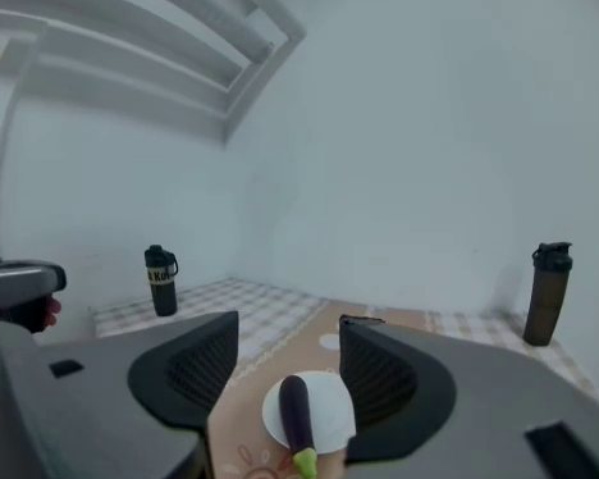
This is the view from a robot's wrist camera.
Operator: the depth at the spot at pixel (311, 306)?
Robot: 641 mm
Operator: Is the separation between the spot at pixel (300, 365) and the camera under 800 mm?
Robot: yep
Operator: Please report the distance between the lens and the spot at pixel (164, 220).
Robot: 703 mm
Operator: I need the actual distance from the spot at pixel (300, 365) to the spot at pixel (412, 263), not the on-screen one.
Robot: 434 mm
Operator: Estimate the distance that separates the spot at pixel (164, 220) and the spot at pixel (435, 106).
Robot: 1081 mm
Operator: Which is nearest the camera out of the spot at pixel (435, 106) and the spot at pixel (201, 284)?
Robot: the spot at pixel (435, 106)
